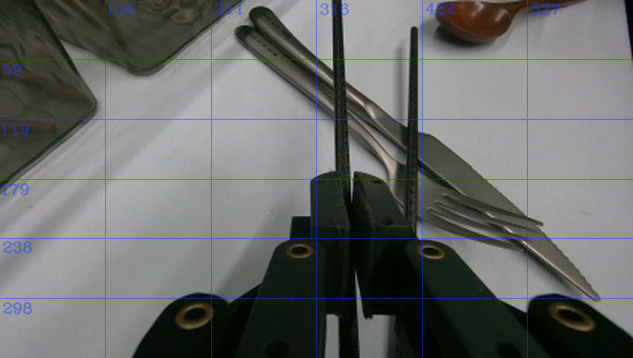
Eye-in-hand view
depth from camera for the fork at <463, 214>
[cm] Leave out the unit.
14.3
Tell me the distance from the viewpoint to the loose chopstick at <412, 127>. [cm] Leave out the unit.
16.9
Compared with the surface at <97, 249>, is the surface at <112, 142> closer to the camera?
no
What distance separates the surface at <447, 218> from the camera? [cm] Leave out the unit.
14.1
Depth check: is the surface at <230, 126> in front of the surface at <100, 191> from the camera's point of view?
no
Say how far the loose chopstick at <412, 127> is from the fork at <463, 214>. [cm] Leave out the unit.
5.2
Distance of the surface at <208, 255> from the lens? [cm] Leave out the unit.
12.8
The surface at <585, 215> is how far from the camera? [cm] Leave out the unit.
15.6
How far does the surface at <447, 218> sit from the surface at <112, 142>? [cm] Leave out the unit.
15.7
